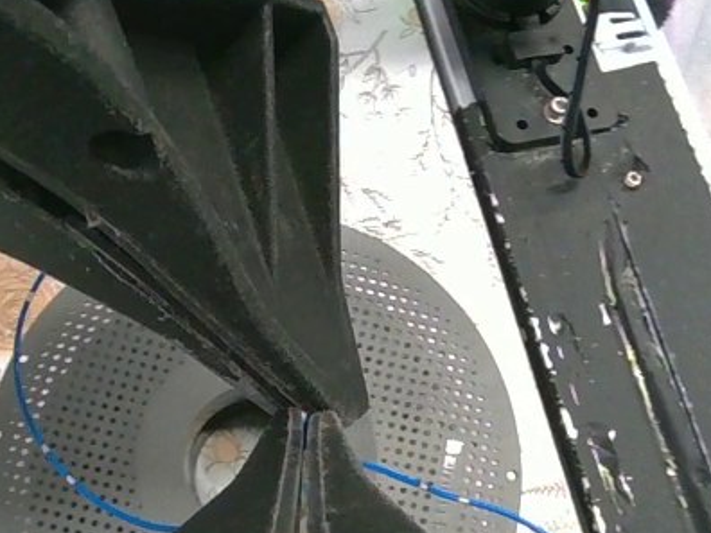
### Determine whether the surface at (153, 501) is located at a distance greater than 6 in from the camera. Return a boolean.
True

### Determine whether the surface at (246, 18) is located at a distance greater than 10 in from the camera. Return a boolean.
False

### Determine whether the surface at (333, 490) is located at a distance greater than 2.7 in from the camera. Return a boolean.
True

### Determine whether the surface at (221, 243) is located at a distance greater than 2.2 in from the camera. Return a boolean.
True

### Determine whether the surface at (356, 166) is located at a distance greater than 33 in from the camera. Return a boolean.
False

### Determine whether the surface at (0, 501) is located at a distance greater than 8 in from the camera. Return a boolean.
True

